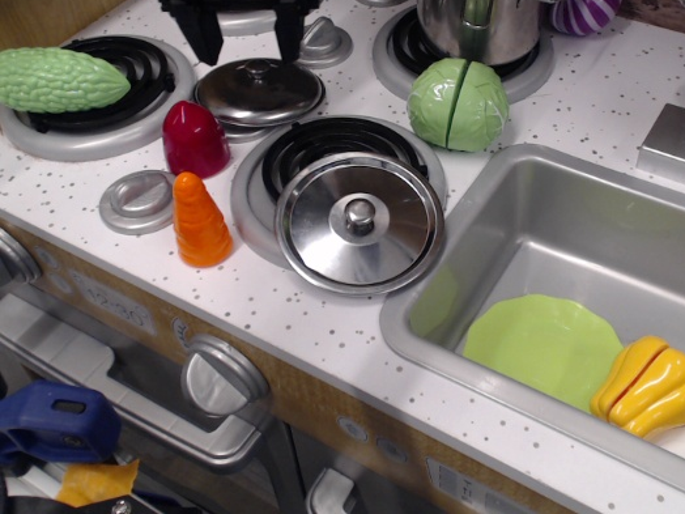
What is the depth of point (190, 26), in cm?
50.2
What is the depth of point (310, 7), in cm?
49.7
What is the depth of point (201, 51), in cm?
51.7
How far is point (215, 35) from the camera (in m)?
0.533
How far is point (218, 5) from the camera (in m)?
0.500
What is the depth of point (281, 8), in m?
0.488
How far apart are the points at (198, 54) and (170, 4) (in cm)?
3.5
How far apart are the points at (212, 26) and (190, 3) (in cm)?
3.6
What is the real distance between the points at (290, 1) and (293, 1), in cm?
0.2
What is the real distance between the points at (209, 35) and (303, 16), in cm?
6.3
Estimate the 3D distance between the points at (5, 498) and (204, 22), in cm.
33.2
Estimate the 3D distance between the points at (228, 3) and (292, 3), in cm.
4.4
